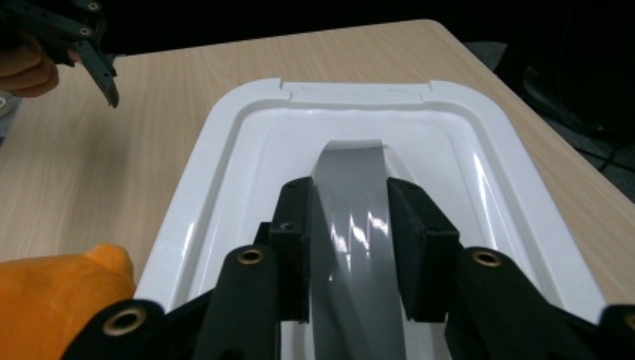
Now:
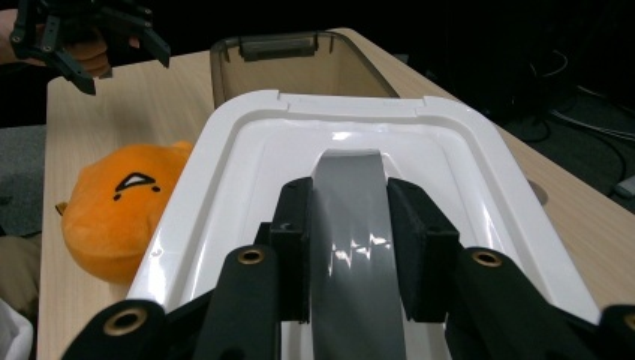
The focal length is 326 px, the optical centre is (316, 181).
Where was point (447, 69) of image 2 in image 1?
[555, 68]
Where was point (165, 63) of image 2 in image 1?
[108, 98]
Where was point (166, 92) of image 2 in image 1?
[165, 103]
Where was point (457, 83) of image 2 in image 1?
[565, 87]
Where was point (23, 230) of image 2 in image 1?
hidden
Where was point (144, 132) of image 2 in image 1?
[114, 169]
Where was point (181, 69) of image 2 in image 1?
[196, 68]
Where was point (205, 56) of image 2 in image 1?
[232, 49]
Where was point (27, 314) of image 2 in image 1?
out of view
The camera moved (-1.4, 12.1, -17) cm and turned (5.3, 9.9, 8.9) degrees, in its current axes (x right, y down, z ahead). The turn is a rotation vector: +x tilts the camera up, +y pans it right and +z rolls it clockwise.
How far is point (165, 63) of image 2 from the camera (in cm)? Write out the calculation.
Same point in image 1: (108, 98)
Lens distortion: small
Corrected for the turn = (108, 98) rotated by (-5.3, -9.9, -8.9) degrees = (13, 162)
Parallax in x = 13 - 165 = -152 px
Pixels from centre = 13 - 316 = -303 px
Depth = (focal length * move right - pixels from centre * move ahead) / parallax = (326 * (-1.4) - (-303) * (-17)) / (-152) = (-456.4 - 5151) / (-152) = -5607.4 / (-152) = 36.9 cm
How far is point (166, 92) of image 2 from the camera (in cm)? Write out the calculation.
Same point in image 1: (165, 103)
Lens distortion: small
Corrected for the turn = (165, 103) rotated by (-5.3, -9.9, -8.9) degrees = (84, 159)
Parallax in x = 84 - 166 = -82 px
Pixels from centre = 84 - 316 = -232 px
Depth = (focal length * move right - pixels from centre * move ahead) / parallax = (326 * (-1.4) - (-232) * (-17)) / (-82) = (-456.4 - 3944) / (-82) = -4400.4 / (-82) = 53.7 cm
